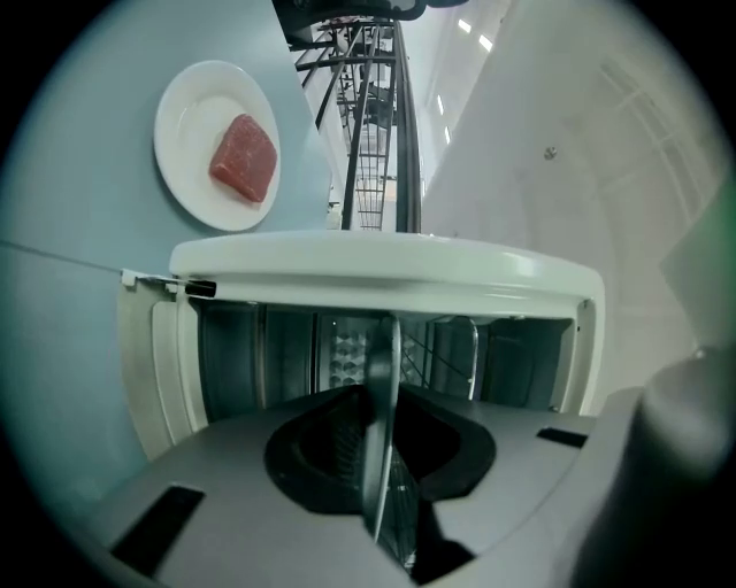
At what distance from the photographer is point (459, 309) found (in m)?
0.073

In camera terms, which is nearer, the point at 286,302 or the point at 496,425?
the point at 496,425

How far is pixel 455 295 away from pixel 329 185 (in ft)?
1.486

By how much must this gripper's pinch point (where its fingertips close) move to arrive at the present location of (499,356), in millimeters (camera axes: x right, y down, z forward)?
(90, -9, 2)

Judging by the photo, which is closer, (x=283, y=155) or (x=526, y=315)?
(x=526, y=315)

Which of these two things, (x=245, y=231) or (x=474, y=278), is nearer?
(x=474, y=278)

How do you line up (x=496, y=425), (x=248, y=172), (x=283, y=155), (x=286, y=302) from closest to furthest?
(x=496, y=425) → (x=286, y=302) → (x=248, y=172) → (x=283, y=155)

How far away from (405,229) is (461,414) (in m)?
0.522

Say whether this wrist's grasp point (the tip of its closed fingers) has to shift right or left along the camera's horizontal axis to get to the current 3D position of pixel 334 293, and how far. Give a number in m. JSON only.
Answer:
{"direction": "left", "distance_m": 0.022}

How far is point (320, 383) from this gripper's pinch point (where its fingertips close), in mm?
226

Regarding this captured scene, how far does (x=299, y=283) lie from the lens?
2.42 inches

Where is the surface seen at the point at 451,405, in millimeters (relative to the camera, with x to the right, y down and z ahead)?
(36, 48, 66)

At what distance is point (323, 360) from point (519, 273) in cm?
29.8

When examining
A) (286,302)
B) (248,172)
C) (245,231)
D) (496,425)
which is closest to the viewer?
(496,425)

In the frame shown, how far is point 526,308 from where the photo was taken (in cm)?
6.2

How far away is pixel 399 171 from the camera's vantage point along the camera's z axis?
514 mm

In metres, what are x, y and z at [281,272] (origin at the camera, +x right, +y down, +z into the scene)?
(-0.033, -0.010, 0.058)

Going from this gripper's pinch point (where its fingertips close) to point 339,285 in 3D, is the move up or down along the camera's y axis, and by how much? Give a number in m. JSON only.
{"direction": "up", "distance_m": 0.058}

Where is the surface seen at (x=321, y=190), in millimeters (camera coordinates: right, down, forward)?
(-109, -240, 336)

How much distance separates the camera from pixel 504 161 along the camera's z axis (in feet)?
6.877

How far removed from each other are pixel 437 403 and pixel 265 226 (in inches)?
8.65

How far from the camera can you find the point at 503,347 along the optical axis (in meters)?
0.109

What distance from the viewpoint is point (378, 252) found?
56mm

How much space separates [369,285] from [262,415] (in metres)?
0.070

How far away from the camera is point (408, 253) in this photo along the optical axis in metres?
0.056

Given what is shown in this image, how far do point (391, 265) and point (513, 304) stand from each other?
0.056 m

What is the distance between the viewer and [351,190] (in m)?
0.532
